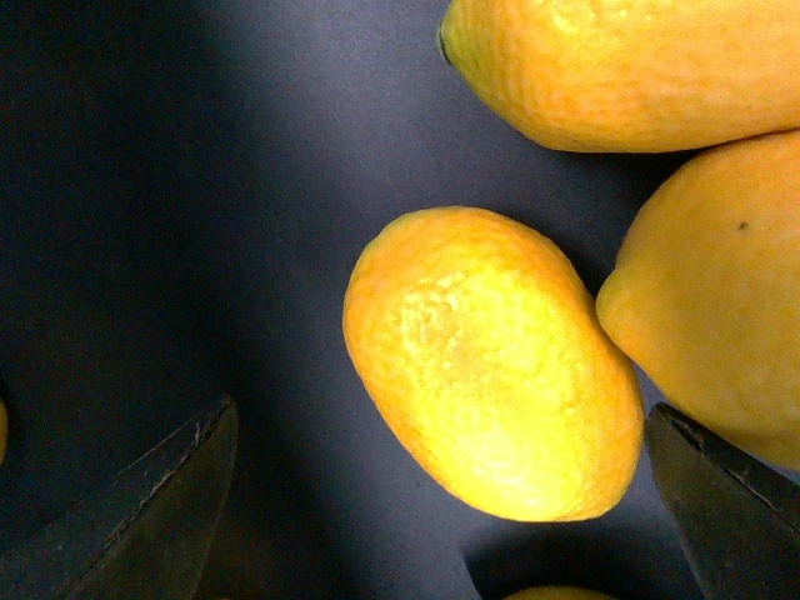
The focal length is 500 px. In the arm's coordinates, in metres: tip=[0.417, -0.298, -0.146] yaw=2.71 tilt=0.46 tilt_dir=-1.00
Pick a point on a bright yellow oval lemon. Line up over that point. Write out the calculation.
Bright yellow oval lemon: at (494, 363)
Where the gripper would land: (440, 415)
Gap right in the image ~ 0.010 m
Gap up in the image ~ 0.012 m
Image right, in the arm's axes = (cos(yaw), sin(yaw)) = (cos(2.71), sin(2.71)) = (-0.908, 0.418)
Image up, in the arm's axes = (-sin(yaw), cos(yaw)) = (-0.418, -0.908)
Move = gap right * image right + gap up * image up = 0.010 * (-0.908, 0.418) + 0.012 * (-0.418, -0.908) = (-0.014, -0.007) m
Goal = tip + move = (0.417, -0.298) + (-0.014, -0.007) = (0.403, -0.305) m
Length of the move = sqrt((-0.014)**2 + (-0.007)**2) = 0.016 m
Already lined up (within 0.02 m)? 0.016 < 0.02, so yes
